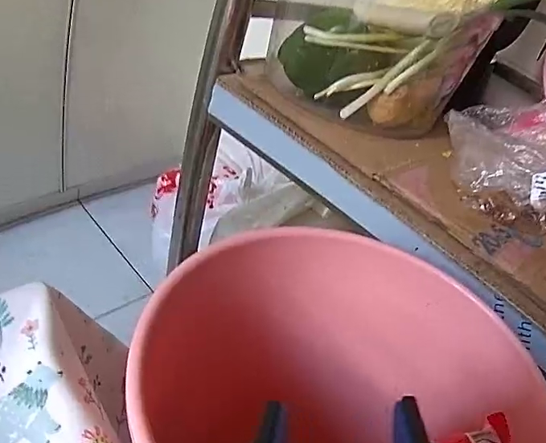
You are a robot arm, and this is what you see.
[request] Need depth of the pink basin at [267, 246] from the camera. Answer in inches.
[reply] approximately 11.2 inches
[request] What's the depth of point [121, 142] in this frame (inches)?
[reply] approximately 41.4 inches
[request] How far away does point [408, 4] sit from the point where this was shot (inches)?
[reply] approximately 14.3 inches
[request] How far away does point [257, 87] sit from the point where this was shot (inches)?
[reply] approximately 18.4 inches
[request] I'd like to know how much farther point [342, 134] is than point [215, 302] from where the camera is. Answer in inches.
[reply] approximately 6.5 inches
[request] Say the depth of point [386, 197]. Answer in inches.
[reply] approximately 14.8 inches
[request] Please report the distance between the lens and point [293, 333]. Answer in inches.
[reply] approximately 12.8 inches
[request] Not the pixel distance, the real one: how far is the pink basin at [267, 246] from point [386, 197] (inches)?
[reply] approximately 5.2 inches
